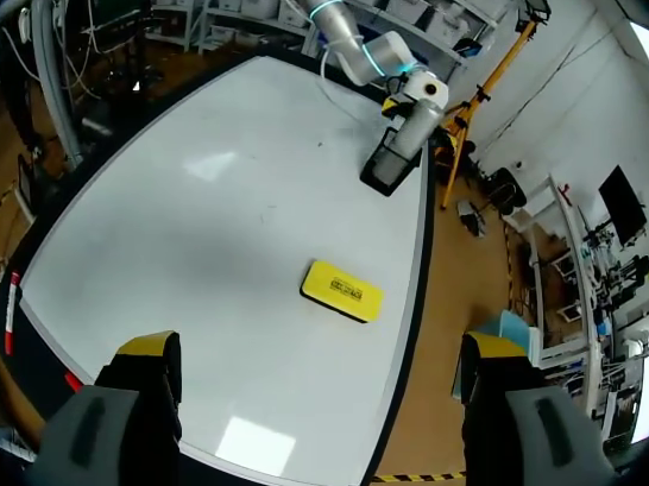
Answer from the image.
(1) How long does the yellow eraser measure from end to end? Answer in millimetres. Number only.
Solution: 111
